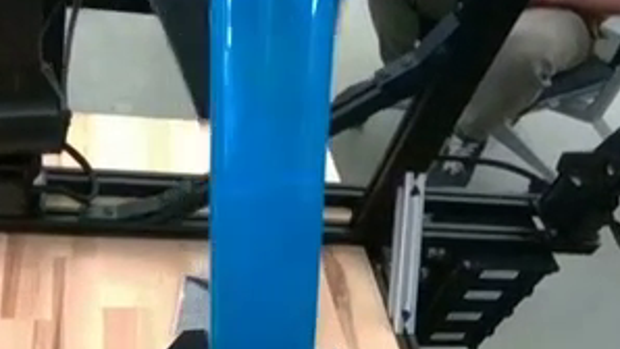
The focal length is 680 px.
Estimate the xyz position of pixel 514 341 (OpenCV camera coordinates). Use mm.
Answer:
(534, 449, 1869)

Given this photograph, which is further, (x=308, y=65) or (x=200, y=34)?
(x=200, y=34)

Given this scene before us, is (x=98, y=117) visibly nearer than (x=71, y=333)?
No

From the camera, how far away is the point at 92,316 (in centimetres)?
55.5

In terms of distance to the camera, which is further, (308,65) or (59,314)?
(59,314)

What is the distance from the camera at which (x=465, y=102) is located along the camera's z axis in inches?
23.85

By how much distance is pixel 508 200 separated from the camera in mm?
813

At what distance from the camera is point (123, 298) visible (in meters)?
0.578

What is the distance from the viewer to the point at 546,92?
6.182ft

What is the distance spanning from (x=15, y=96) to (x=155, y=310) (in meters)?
0.218

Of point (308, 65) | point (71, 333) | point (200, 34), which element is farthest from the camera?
point (71, 333)

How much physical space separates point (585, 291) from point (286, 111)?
2.211 metres

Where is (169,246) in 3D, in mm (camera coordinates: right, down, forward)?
(-137, 69, 639)

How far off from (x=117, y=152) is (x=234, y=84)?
66.1 centimetres

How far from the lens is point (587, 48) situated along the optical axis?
188.6 cm

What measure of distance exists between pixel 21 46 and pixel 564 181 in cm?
58.1

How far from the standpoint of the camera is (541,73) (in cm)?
175.9

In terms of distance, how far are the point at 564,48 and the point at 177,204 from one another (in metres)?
1.391

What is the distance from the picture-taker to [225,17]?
0.219 ft

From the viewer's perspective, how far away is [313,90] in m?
0.070

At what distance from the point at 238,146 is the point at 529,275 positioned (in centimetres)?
78.0

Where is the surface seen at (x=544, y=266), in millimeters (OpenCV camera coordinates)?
(255, 105, 797)

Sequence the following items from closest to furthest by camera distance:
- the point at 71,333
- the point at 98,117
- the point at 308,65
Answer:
1. the point at 308,65
2. the point at 71,333
3. the point at 98,117
